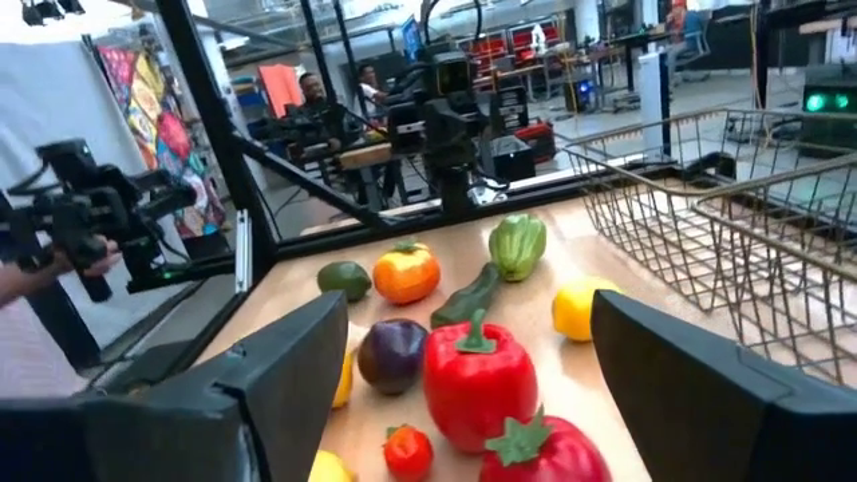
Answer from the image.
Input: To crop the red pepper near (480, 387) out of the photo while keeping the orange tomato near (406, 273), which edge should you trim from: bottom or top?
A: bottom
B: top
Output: A: bottom
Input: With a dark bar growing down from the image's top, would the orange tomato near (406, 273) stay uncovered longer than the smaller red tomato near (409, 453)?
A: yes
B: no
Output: B: no
